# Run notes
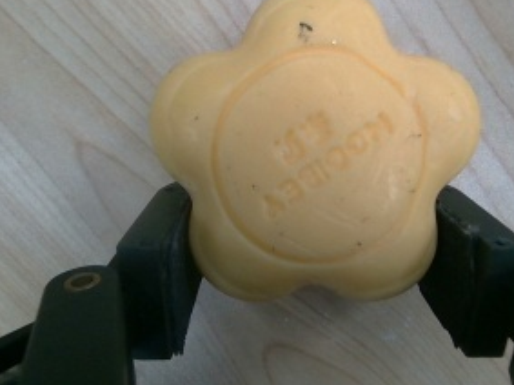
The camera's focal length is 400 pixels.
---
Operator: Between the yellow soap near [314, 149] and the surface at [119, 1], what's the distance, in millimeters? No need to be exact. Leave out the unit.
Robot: 68
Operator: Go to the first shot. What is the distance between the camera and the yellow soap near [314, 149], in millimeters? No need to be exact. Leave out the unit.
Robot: 68
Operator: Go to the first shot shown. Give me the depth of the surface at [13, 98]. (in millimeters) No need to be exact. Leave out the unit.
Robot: 106
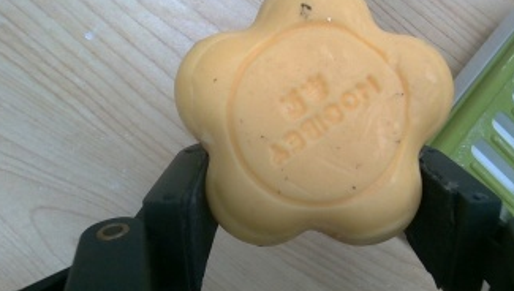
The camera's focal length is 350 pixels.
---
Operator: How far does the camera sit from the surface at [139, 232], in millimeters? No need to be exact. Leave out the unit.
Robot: 69
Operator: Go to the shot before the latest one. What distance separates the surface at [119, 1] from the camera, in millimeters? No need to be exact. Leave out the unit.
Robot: 101
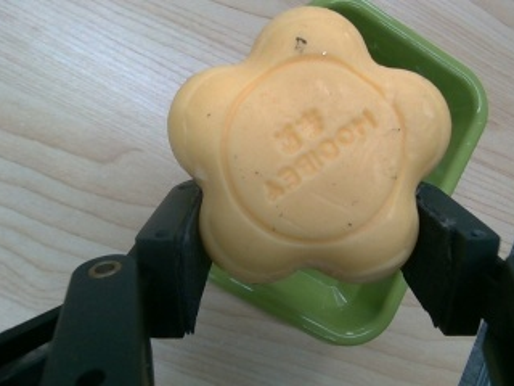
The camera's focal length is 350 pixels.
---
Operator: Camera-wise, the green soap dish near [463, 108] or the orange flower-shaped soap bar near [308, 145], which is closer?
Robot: orange flower-shaped soap bar
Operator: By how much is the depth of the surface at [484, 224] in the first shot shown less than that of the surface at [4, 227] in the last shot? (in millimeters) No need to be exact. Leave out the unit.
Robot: 89
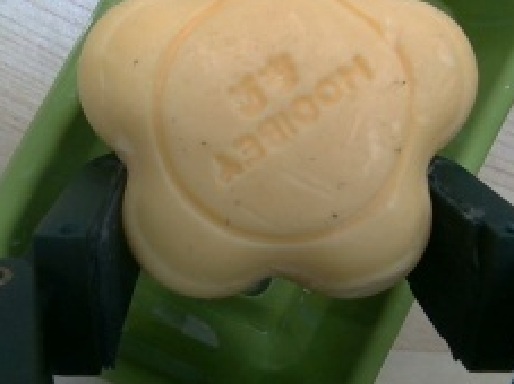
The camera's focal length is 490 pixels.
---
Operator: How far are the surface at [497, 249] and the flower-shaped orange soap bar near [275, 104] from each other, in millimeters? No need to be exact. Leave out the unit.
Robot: 38
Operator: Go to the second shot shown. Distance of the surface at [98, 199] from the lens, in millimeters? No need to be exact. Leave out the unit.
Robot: 155
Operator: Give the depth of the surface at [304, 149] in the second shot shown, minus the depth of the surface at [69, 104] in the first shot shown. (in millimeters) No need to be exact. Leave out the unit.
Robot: -33
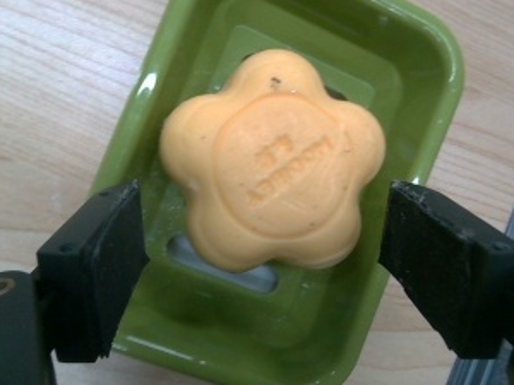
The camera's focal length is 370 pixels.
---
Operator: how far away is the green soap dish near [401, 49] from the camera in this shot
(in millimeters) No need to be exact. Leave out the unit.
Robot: 131
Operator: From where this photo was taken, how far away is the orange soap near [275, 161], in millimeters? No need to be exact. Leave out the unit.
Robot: 83
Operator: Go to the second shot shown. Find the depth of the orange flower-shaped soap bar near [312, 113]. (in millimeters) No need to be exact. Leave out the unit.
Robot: 71
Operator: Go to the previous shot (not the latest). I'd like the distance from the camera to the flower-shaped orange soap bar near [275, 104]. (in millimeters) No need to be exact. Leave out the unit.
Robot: 70
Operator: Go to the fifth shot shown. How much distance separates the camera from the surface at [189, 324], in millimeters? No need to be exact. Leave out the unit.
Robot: 122
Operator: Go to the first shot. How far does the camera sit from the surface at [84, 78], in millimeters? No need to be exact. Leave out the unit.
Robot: 104
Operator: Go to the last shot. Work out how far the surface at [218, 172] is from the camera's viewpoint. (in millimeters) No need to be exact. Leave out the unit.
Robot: 80
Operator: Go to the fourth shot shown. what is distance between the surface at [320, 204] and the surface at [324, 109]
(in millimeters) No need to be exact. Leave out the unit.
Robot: 14
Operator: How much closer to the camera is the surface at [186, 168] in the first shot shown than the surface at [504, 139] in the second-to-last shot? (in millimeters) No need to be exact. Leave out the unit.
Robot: 87
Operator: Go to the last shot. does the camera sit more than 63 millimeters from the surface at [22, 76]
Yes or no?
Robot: yes
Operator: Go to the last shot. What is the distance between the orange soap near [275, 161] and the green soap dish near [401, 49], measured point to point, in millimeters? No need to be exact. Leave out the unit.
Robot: 79
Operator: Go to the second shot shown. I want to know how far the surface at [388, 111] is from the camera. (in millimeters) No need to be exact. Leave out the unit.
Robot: 71
